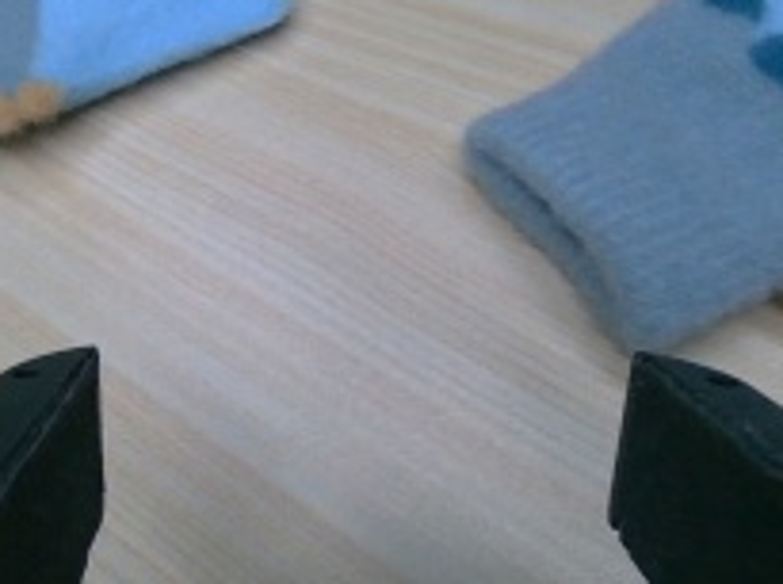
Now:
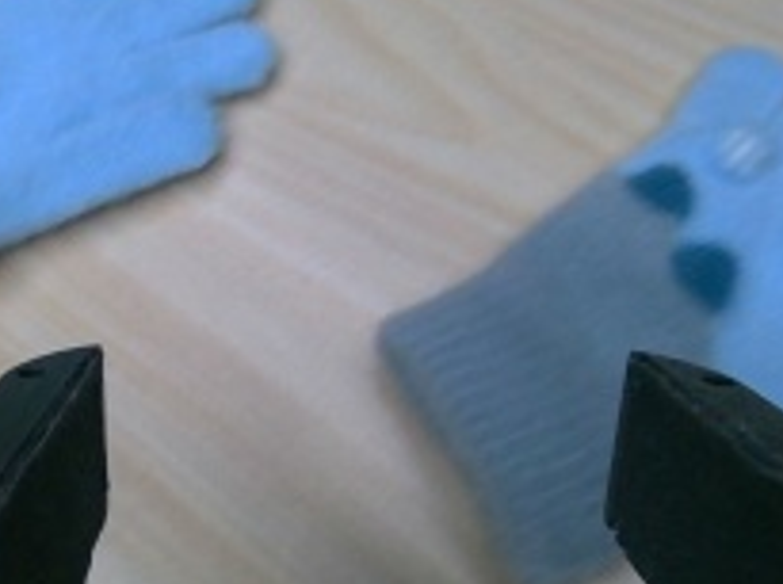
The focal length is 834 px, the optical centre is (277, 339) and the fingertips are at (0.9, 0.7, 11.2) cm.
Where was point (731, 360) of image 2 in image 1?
out of view
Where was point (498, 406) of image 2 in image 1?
[595, 175]
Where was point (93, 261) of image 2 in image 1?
[172, 114]
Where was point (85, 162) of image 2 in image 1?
[161, 22]
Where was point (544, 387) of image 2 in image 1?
[639, 157]
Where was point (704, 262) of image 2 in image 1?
out of view
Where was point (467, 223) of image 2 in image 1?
[535, 60]
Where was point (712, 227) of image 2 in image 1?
out of view
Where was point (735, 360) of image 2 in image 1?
out of view
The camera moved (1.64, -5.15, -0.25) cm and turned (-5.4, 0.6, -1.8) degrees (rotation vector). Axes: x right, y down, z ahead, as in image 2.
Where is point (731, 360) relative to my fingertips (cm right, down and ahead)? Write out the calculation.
Same point in image 1: out of view, so can't triangulate
Depth ≈ 14.8 cm
Right of the camera = (x - centre x) * depth / focal length = (731 - 277) * 14.8 / 834 = 8.1 cm
Down from the camera = (y - centre y) * depth / focal length = (360 - 339) * 14.8 / 834 = 0.4 cm
Offset = (right, down, depth) - fingertips = (8.1, 0.4, 14.8) - (0.9, 0.7, 11.2) = (7.2, -0.3, 3.6) cm
Would closing now pinch that exact spot? no
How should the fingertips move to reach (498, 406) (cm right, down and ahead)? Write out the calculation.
Same point in image 1: (595, 175)
Lens distortion: small
Corrected for the turn = (595, 175) rotated by (5.4, -0.6, 1.8) degrees = (598, 103)
Parallax in y = 103 - 406 = -303 px
Pixels from centre = 103 - 339 = -236 px
Depth = (focal length * move down - pixels from centre * move ahead) / parallax = (834 * (-5.15) - (-236) * (-0.25)) / (-303) = (-4295.1 - 59) / (-303) = -4354.1 / (-303) = 14.4 cm
Right of the camera = (x - centre x) * depth / focal length = (498 - 277) * 14.4 / 834 = 3.8 cm
Down from the camera = (y - centre y) * depth / focal length = (406 - 339) * 14.4 / 834 = 1.2 cm
Offset = (right, down, depth) - fingertips = (3.8, 1.2, 14.4) - (0.9, 0.7, 11.2) = (2.9, 0.5, 3.2) cm
Would closing now pinch that exact spot? no
